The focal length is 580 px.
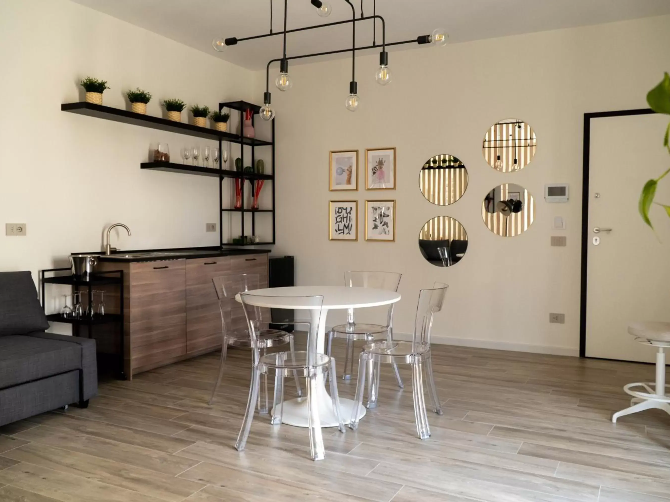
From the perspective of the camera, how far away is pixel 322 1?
14.9 ft

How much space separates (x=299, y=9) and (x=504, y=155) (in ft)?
7.68

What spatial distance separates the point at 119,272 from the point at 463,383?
2.79 meters

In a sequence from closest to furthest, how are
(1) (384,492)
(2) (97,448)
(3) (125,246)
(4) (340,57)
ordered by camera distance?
(1) (384,492) < (2) (97,448) < (3) (125,246) < (4) (340,57)

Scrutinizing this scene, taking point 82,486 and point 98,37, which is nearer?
point 82,486

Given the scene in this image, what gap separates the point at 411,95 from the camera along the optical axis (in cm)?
597

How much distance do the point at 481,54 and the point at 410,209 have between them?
168 centimetres

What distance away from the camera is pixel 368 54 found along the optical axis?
614 cm

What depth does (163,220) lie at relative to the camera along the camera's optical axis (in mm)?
5662

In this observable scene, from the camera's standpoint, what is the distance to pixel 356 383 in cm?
450

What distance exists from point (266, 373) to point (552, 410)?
1.92 m

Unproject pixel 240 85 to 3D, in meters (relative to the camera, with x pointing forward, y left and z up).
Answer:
(6.71, 1.09, 1.91)

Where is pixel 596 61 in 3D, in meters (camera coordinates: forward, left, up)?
(5.17, -2.37, 1.72)

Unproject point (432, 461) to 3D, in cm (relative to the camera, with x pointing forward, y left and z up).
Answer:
(297, -50, -109)

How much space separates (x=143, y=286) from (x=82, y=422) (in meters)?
1.29

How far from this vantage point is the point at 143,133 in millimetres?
5399

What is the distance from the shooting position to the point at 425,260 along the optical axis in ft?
19.6

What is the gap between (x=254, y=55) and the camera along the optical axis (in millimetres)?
6214

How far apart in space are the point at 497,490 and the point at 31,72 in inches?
168

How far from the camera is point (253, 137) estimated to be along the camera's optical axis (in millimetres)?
6493

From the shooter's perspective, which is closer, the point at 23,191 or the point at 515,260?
the point at 23,191

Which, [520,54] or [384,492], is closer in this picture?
[384,492]

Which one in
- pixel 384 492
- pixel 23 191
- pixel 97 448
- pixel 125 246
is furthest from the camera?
pixel 125 246
